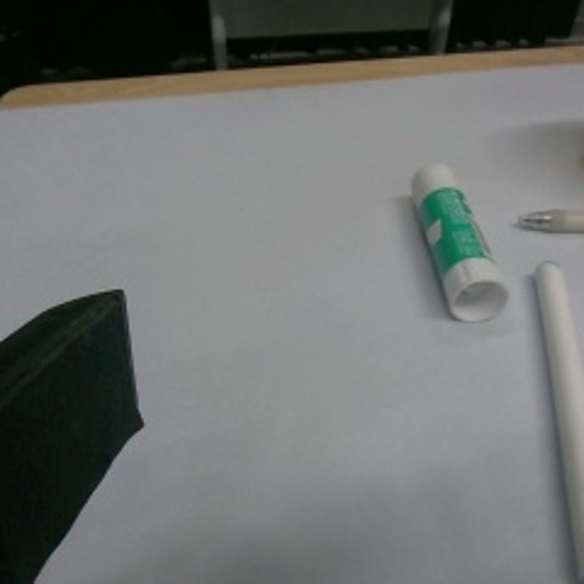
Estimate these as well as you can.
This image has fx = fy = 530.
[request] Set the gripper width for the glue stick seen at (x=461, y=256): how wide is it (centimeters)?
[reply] 2.3 centimeters
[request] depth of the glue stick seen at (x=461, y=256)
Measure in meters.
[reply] 0.227 meters
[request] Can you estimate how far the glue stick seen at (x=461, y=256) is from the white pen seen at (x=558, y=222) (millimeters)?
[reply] 87 millimeters
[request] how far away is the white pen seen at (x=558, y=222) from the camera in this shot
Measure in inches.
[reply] 11.1 inches
